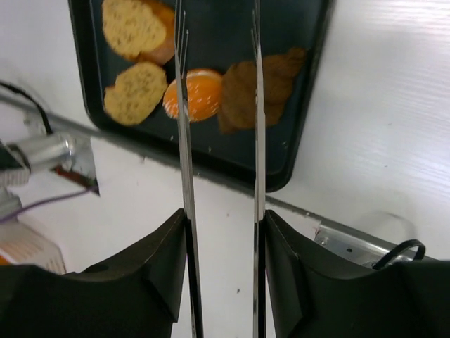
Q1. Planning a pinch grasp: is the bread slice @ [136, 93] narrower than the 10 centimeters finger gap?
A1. Yes.

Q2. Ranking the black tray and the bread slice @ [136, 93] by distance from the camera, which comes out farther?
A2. The more distant is the bread slice.

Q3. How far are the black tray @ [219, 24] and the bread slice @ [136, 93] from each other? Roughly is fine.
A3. approx 14 centimeters

